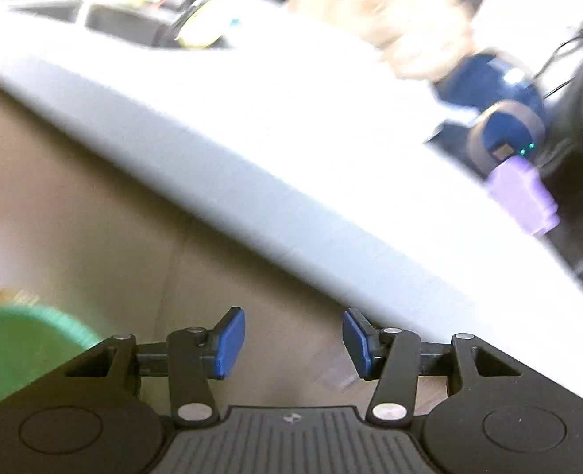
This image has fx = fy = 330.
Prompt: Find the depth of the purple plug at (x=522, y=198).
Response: 14.4 inches

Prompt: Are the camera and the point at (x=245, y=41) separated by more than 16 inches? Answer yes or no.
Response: yes

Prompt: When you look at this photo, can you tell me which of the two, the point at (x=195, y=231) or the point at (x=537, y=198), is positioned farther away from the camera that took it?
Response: the point at (x=537, y=198)

